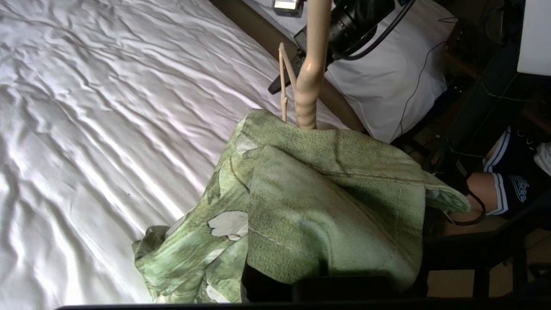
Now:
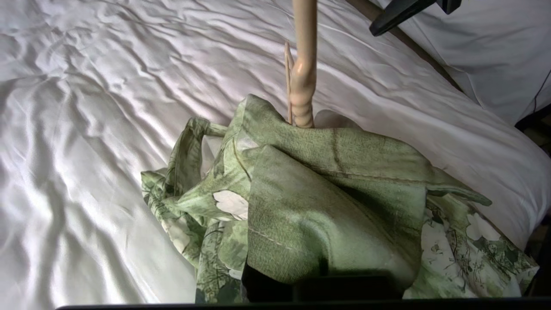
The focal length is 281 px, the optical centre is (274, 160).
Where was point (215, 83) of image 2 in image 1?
[145, 98]
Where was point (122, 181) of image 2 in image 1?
[68, 165]
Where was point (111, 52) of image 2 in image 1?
[57, 68]
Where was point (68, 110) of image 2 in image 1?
[20, 111]
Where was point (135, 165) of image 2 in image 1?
[78, 154]
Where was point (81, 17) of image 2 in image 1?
[28, 36]
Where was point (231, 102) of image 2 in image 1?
[158, 113]
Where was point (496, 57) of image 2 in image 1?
[375, 91]
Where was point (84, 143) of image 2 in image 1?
[35, 137]
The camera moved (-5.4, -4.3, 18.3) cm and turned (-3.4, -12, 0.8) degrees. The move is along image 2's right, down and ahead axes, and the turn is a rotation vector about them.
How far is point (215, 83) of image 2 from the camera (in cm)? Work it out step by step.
Match in image 1: (145, 98)
Lens distortion: small
Corrected for the turn = (145, 98) rotated by (3.4, 12, -0.8) degrees = (209, 87)
Shift in x = 209 − 215 = -6 px, too small to triangulate
Estimated depth ≈ 45.6 cm
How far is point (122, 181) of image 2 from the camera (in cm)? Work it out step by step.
Match in image 1: (68, 165)
Lens distortion: small
Corrected for the turn = (68, 165) rotated by (3.4, 12, -0.8) degrees = (147, 151)
Shift in y = 151 − 181 = -30 px
Pixels from centre = 151 − 160 = -9 px
Depth = (focal length × move down − pixels from centre × move ahead) / shift = (281 × (-4.3) − (-9) × 18.3) / (-30) = (-1208.3 − (-164.7)) / (-30) = -1043.6 / (-30) = 34.8 cm
